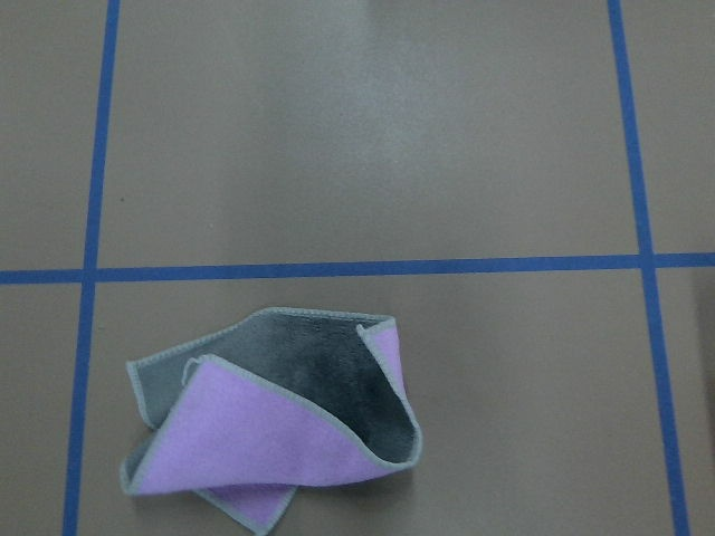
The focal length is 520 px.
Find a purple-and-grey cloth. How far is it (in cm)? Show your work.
Position in the image: (284, 401)
Endpoints: (121, 478), (400, 367)
Apparent span = sqrt((400 - 121)**2 + (478 - 367)**2) = 300 px
Actual span ~ 18.8 cm
Depth = focal length * actual span / apparent span = 520 * 18.8 / 300 = 32.6 cm
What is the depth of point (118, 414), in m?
0.36
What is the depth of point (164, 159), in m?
0.39
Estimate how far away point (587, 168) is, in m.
0.38
